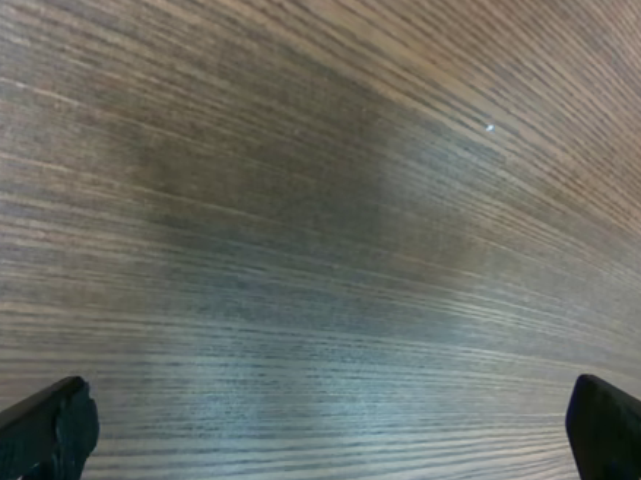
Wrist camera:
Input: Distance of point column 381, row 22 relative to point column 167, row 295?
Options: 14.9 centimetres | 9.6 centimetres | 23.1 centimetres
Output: 9.6 centimetres
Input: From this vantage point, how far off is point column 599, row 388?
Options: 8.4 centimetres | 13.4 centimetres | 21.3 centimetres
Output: 8.4 centimetres
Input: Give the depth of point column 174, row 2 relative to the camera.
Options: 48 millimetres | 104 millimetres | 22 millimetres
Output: 104 millimetres
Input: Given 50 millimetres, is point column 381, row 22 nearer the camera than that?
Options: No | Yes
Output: No
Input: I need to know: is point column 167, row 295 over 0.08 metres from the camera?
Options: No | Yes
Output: Yes
